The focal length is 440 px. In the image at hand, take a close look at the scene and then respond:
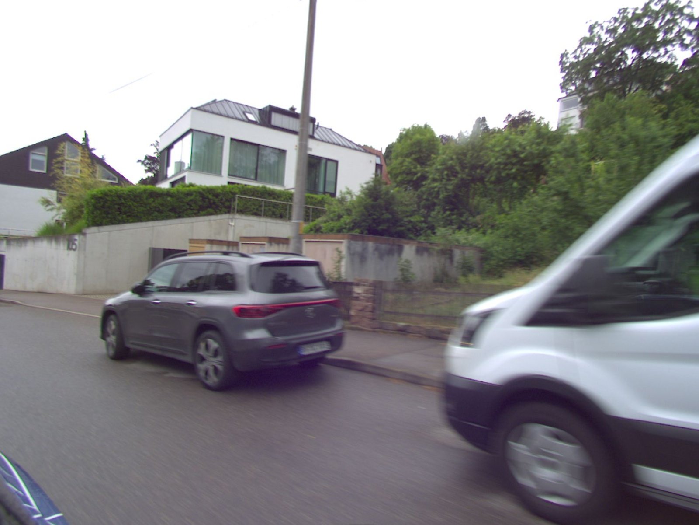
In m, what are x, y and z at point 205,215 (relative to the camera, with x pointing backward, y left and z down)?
(-22.68, 7.39, -2.34)

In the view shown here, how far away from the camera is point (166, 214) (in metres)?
21.6

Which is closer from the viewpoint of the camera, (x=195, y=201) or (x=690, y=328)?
(x=690, y=328)

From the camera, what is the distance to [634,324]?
2214 millimetres

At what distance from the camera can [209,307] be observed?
213 inches

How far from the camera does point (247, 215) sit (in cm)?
2341

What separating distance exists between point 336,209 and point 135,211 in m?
9.44

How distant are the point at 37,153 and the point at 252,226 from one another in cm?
3033

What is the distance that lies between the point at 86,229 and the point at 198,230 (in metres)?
5.18

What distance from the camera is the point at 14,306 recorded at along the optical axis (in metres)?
15.9

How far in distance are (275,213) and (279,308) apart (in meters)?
19.7

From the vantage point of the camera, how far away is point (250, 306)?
4985mm

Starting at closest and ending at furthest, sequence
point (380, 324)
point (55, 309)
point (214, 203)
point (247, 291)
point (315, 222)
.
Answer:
point (247, 291), point (380, 324), point (55, 309), point (214, 203), point (315, 222)

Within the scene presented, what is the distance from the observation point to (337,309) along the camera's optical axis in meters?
5.84

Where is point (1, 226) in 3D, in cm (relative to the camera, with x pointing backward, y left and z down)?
(-3841, 2983, -297)

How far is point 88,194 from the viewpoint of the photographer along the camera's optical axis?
20199 millimetres

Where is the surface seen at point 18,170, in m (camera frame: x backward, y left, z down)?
(-38.83, 28.69, -7.76)

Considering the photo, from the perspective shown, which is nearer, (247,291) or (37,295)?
(247,291)

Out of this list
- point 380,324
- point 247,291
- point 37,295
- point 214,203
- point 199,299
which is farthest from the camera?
point 214,203

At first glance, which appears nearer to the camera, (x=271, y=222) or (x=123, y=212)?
(x=123, y=212)

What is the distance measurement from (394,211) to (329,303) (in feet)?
47.7

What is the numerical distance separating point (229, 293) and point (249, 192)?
18.9 meters

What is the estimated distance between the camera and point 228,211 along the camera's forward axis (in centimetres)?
2370
